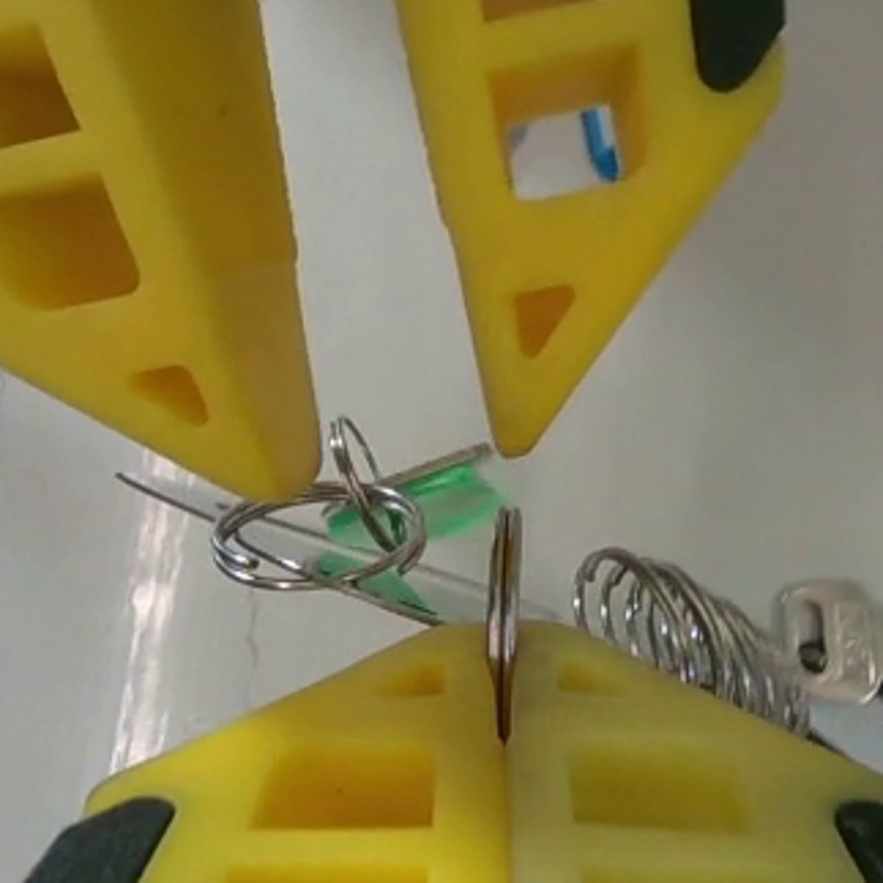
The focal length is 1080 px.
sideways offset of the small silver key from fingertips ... Right 0.076 m.
